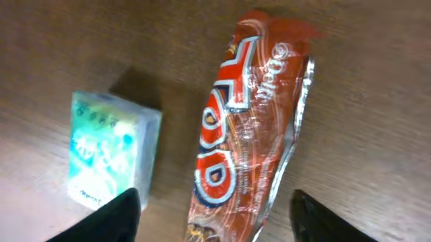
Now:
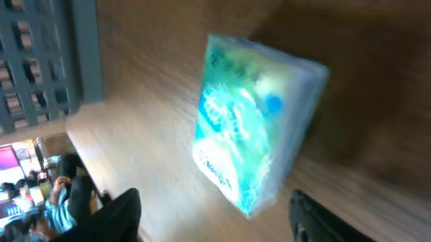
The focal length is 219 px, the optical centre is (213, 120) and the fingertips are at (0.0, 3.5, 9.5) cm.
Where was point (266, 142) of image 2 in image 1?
[129, 167]
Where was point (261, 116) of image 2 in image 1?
[122, 150]
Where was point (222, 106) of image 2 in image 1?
[92, 147]
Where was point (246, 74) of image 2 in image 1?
[106, 122]
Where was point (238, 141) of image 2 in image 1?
[109, 169]
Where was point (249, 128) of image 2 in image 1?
[115, 159]
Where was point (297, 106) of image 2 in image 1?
[145, 139]
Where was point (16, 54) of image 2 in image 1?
out of view
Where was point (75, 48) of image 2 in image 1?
out of view
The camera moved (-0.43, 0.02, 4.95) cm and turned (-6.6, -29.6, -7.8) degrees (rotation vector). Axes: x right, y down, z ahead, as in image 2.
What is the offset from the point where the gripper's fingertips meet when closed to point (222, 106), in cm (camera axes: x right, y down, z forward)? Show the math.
Same point in image 1: (92, 147)
Lens distortion: small
Corrected for the turn = (92, 147) rotated by (6.6, 29.6, 7.8) degrees = (215, 112)
Parallax in x = 215 - 222 = -7 px, too small to triangulate
Estimated depth ≈ 9.8 cm
Right of the camera = (x - centre x) × depth / focal length = (222 - 213) × 9.8 / 219 = 0.4 cm
Down from the camera = (y - centre y) × depth / focal length = (106 - 120) × 9.8 / 219 = -0.6 cm
Offset = (right, down, depth) - fingertips = (0.4, -0.6, 9.8) - (0.0, 3.5, 9.5) = (0.4, -4.1, 0.3) cm
Between the fingers? no
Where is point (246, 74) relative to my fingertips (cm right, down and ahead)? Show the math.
Same point in image 1: (106, 122)
Lens distortion: small
Corrected for the turn = (106, 122) rotated by (6.6, 29.6, 7.8) degrees = (228, 91)
Parallax in x = 228 - 246 = -18 px
Pixels from centre = 228 - 213 = 15 px
Depth = (focal length × move right - pixels from centre × move ahead) / parallax = (219 × (-0.43) - 15 × 4.95) / (-18) = (-94.17 - 74.25) / (-18) = -168.42 / (-18) = 9.4 cm
Right of the camera = (x - centre x) × depth / focal length = (246 - 213) × 9.4 / 219 = 1.4 cm
Down from the camera = (y - centre y) × depth / focal length = (74 - 120) × 9.4 / 219 = -2.0 cm
Offset = (right, down, depth) - fingertips = (1.4, -2.0, 9.4) - (0.0, 3.5, 9.5) = (1.4, -5.5, -0.1) cm
Between the fingers? no
